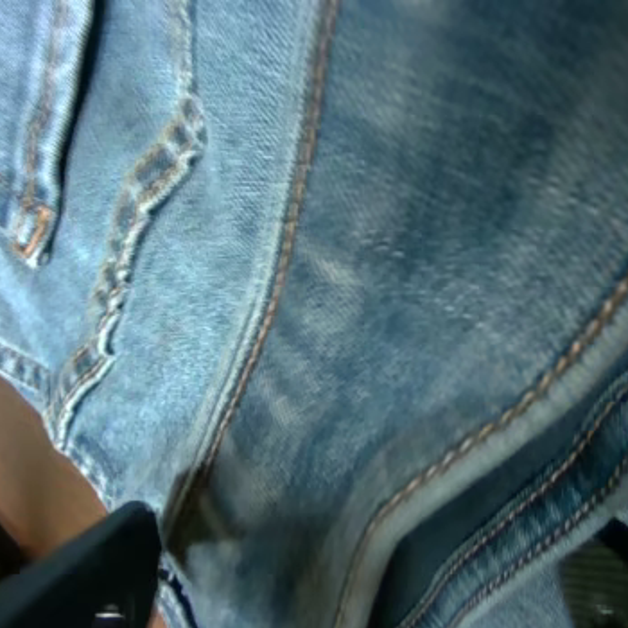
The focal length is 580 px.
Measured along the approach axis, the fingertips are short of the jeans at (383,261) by 1.0 centimeters.
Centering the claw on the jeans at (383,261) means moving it 0.4 centimeters to the right and 4.3 centimeters up.
